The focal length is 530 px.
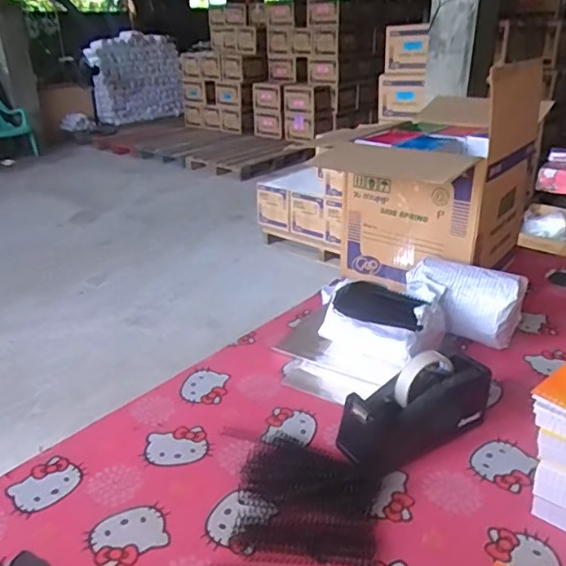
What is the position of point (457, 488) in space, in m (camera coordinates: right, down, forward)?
(0.211, 0.249, 0.642)

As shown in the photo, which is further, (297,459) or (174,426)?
(174,426)

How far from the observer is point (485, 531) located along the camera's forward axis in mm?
586

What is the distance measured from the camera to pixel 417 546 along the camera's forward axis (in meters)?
0.57

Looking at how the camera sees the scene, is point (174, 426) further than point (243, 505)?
Yes

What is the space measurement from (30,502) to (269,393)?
0.35m

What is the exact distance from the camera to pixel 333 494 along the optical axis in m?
0.62

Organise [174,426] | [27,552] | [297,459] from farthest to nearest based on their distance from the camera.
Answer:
[174,426] > [297,459] > [27,552]

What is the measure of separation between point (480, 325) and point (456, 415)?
9.20 inches

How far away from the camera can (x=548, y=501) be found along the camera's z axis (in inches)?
22.87

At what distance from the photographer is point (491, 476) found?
0.66m

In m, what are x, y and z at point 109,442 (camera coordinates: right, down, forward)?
(-0.233, 0.215, 0.714)

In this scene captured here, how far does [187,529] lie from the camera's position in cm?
59.2

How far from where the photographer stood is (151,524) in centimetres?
59.9

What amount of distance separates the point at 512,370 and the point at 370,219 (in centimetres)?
41.1

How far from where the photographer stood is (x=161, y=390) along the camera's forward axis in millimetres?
828

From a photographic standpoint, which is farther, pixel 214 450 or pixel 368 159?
pixel 368 159

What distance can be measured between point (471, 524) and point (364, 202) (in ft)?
2.19

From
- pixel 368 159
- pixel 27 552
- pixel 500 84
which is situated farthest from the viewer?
pixel 368 159

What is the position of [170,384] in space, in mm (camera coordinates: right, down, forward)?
(-178, 160, 838)

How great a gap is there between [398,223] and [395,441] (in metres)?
0.52

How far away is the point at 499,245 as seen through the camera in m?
1.08

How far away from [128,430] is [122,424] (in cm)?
1.4
